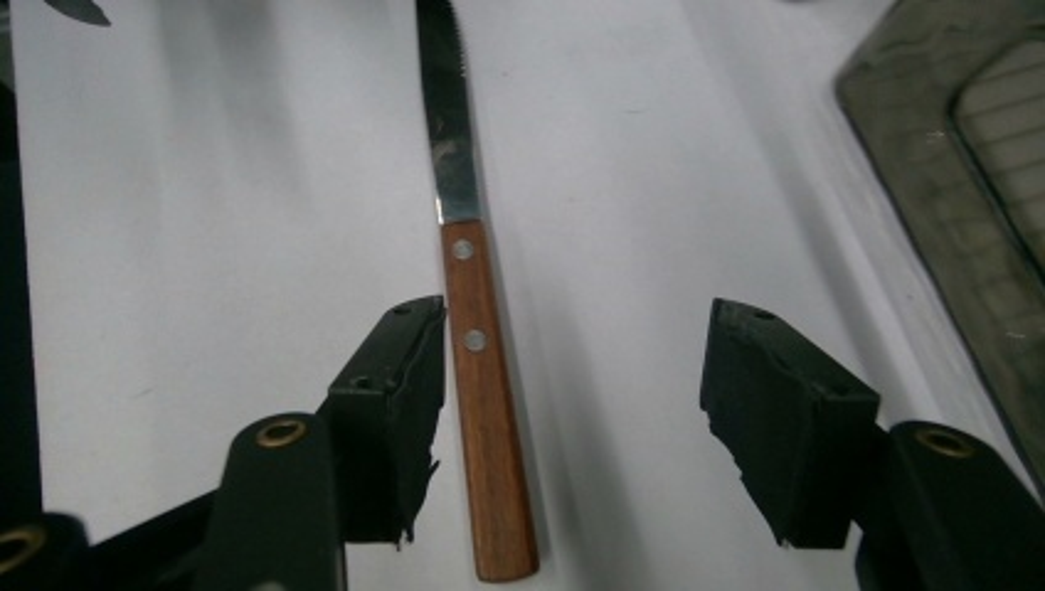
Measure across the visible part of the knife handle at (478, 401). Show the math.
Actual size ~ 1.4 cm
Edges: (459, 405), (510, 397)
Apparent size = sqrt((510 - 459)**2 + (405 - 397)**2) = 52 px
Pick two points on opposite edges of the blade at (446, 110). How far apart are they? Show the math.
Actual size ~ 1.3 cm
Edges: (427, 112), (466, 108)
Apparent size = sqrt((466 - 427)**2 + (112 - 108)**2) = 39 px
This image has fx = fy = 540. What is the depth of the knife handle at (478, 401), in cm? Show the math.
Distance = focal length * actual size / apparent size = 540 * 1.4 / 52 = 14.5 cm
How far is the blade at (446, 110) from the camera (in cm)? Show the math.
Distance = focal length * actual size / apparent size = 540 * 1.3 / 39 = 18.0 cm
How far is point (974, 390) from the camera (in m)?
0.15
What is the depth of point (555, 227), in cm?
16.3
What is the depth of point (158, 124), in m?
0.18
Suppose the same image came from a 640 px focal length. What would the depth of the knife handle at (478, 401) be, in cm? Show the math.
Distance = focal length * actual size / apparent size = 640 * 1.4 / 52 = 17.2 cm
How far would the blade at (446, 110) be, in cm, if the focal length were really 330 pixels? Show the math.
Distance = focal length * actual size / apparent size = 330 * 1.3 / 39 = 11.0 cm
